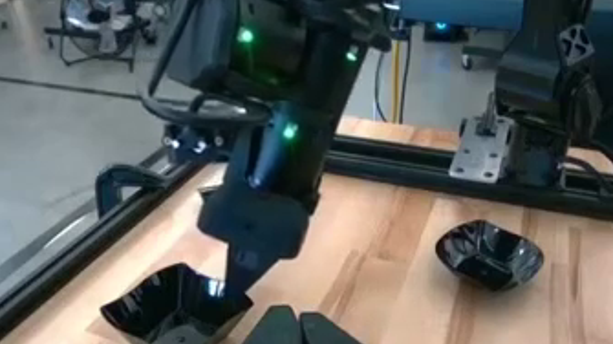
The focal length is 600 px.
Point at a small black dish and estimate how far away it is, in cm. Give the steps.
Location: (494, 257)
Edges: (445, 235), (531, 275)
Size in the image = √((531 − 445)² + (275 − 235)²) = 95 px
True size ≈ 7.9 cm
Distance = focal length × true size ÷ size in the image = 600 × 7.9 ÷ 95 = 49.9 cm
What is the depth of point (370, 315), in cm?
47.7
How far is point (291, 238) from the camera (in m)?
0.35
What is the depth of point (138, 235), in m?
0.59
